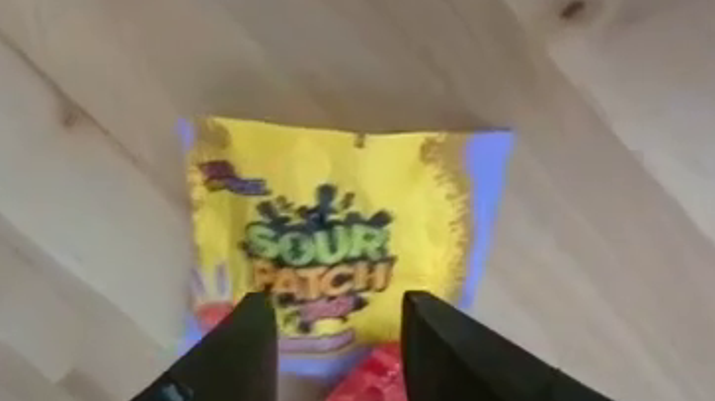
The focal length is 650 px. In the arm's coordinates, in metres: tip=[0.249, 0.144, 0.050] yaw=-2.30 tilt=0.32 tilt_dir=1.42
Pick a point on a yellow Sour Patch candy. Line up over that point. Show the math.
Yellow Sour Patch candy: at (342, 218)
Spot straight below the gripper: (393, 206)
Gap right in the picture: about -0.011 m
Gap up in the picture: about -0.004 m
Picture right, in the arm's axes = (cos(yaw), sin(yaw)) = (cos(-2.30), sin(-2.30)) = (-0.666, -0.746)
Picture up, in the arm's axes = (-sin(yaw), cos(yaw)) = (0.746, -0.666)
Move = gap right * picture right + gap up * picture up = -0.011 * (-0.666, -0.746) + (-0.004) * (0.746, -0.666) = (0.004, 0.011) m
Goal = tip + move = (0.249, 0.144) + (0.004, 0.011) = (0.253, 0.155) m
Distance to move = sqrt(0.004^2 + 0.011^2) = 0.012 m
Lined up already (within 0.02 m)? 0.012 < 0.02, so yes
